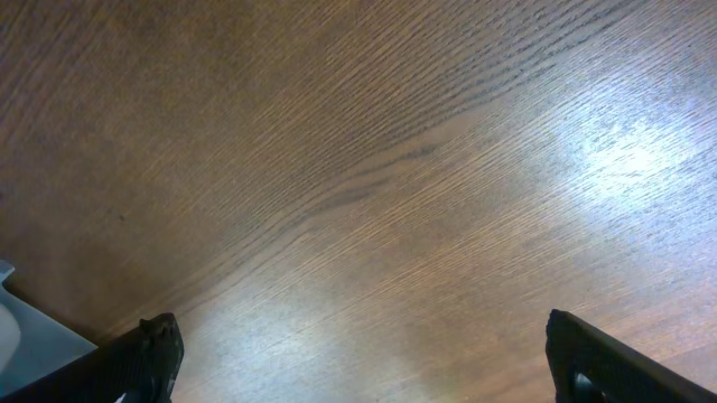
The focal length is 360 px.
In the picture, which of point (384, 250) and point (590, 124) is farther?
point (384, 250)

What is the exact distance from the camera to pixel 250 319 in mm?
311

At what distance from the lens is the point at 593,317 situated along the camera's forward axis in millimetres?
287

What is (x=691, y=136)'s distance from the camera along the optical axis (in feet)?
0.69

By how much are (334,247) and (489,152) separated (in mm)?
124

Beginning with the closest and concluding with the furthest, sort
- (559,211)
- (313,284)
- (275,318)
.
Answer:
1. (559,211)
2. (313,284)
3. (275,318)

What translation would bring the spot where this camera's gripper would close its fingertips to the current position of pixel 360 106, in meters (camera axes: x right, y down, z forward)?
(0.003, -0.089, 0.118)

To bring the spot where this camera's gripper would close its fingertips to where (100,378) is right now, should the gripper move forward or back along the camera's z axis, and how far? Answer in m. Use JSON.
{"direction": "back", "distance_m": 0.025}

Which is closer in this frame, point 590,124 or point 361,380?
point 590,124

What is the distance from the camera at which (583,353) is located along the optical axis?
7.6cm

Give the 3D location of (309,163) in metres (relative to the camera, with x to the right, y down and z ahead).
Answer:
(-0.029, -0.023, 0.233)

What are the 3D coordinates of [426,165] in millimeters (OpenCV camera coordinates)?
(45, -22, 229)

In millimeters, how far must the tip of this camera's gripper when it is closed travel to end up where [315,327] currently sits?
232

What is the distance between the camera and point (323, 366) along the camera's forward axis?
33.8cm

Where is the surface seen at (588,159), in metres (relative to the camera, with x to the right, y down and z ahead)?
(0.142, -0.025, 0.220)

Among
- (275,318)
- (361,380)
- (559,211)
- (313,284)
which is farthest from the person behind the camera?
(361,380)

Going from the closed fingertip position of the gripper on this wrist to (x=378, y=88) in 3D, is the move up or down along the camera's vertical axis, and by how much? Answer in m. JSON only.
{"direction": "up", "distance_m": 0.098}

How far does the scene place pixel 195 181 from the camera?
244 millimetres

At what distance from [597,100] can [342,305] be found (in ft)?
0.73

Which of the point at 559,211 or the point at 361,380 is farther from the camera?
the point at 361,380

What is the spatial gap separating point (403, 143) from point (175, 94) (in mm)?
140

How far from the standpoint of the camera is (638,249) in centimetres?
25.1

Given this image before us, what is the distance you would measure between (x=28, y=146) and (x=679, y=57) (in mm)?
392

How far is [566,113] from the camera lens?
20.7 cm

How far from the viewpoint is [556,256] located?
0.849 feet

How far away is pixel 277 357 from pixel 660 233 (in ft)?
1.04

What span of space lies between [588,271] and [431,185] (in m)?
0.14
